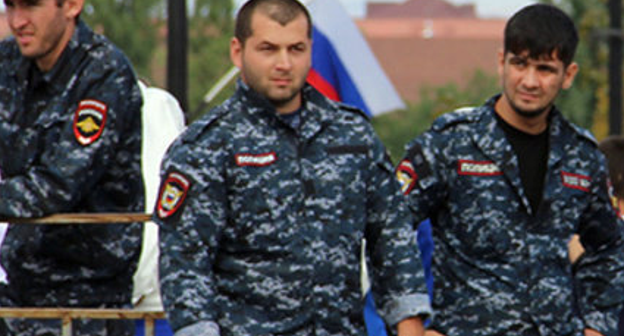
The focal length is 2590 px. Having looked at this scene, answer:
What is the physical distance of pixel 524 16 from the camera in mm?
8383

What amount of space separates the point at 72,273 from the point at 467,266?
1272 mm

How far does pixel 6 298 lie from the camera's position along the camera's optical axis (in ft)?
28.3

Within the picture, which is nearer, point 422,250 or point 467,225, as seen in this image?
point 467,225

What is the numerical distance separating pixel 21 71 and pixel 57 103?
0.87ft

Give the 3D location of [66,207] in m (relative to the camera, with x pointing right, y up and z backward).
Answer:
(-0.76, -0.12, -8.04)

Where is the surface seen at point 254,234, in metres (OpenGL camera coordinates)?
(-0.15, -0.17, -6.85)

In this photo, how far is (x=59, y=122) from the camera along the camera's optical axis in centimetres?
812

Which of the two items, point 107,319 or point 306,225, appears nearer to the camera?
point 306,225

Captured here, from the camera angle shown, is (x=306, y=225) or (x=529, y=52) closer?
(x=306, y=225)

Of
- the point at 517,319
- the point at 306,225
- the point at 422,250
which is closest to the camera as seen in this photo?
the point at 306,225

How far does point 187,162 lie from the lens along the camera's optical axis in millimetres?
6889

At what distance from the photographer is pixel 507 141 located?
8.35 meters

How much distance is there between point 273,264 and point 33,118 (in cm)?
170

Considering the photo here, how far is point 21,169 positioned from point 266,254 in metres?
1.65

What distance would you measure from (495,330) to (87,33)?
1631 millimetres

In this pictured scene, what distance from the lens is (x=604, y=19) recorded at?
6525 centimetres

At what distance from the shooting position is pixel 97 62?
8.21 m

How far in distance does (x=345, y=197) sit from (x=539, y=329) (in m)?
1.39

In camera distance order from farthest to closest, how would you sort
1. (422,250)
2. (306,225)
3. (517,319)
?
(422,250)
(517,319)
(306,225)

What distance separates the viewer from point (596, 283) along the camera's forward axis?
8.62 meters

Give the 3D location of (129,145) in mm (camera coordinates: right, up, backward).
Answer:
(-588, 71, -8361)

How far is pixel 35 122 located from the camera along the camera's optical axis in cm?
821
